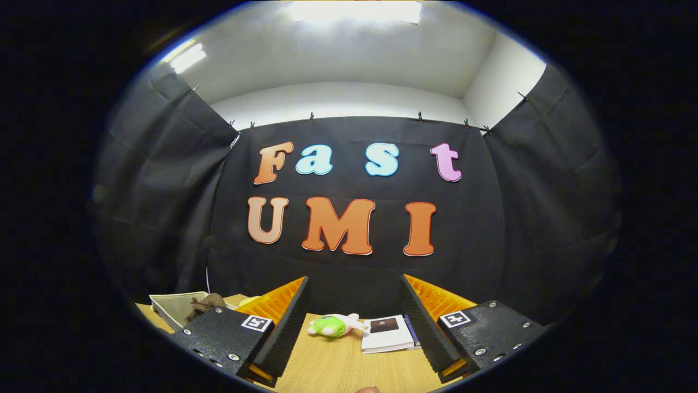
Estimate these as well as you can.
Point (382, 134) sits 103.3 centimetres from the camera.
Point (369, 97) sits 203.2 centimetres from the camera.
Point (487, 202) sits 80.7 centimetres from the camera.
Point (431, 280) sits 71.7 centimetres from the camera.
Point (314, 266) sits 81.5 centimetres from the camera.
